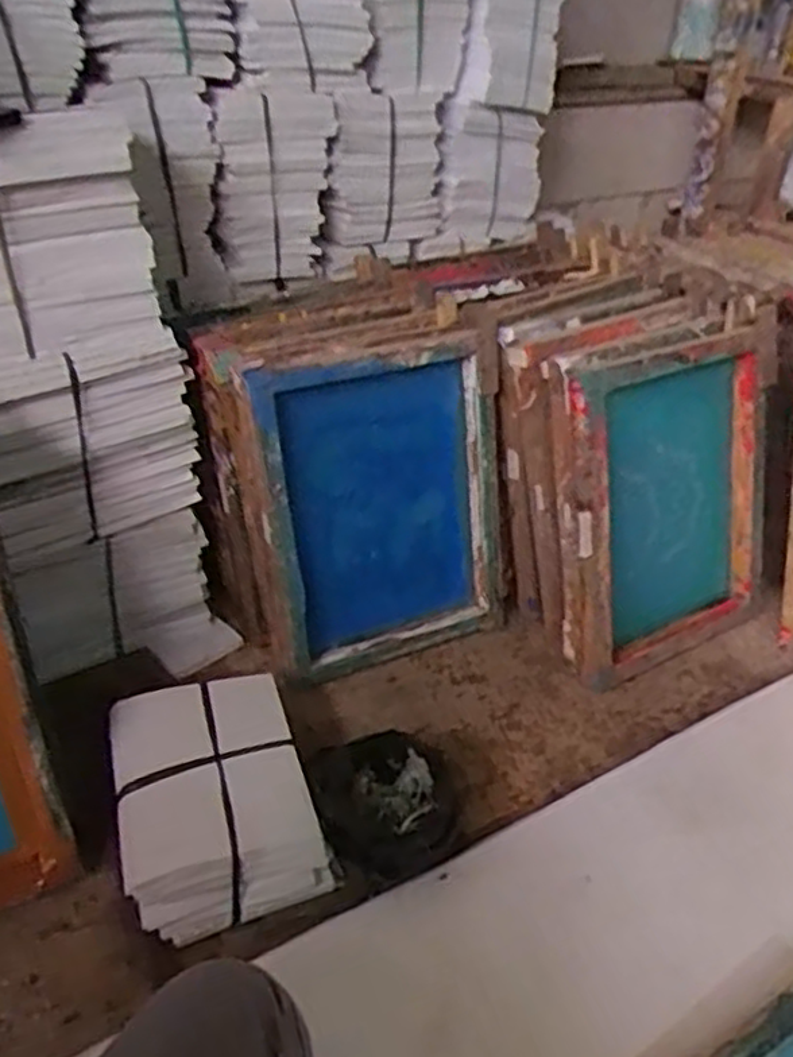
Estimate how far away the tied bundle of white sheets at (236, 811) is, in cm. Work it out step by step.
Edge pixels: (163, 688), (238, 925)
Real size ≈ 29.3 cm
Apparent size = √((238 - 163)² + (925 - 688)²) = 249 px
Focal length ≈ 850 px
Depth = focal length × real size / apparent size = 850 × 29.3 / 249 = 100.0 cm
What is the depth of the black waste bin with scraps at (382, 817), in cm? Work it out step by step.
Edge pixels: (367, 736), (409, 878)
Real size ≈ 17.4 cm
Apparent size = √((409 - 367)² + (878 - 736)²) = 148 px
Depth = focal length × real size / apparent size = 850 × 17.4 / 148 = 99.9 cm
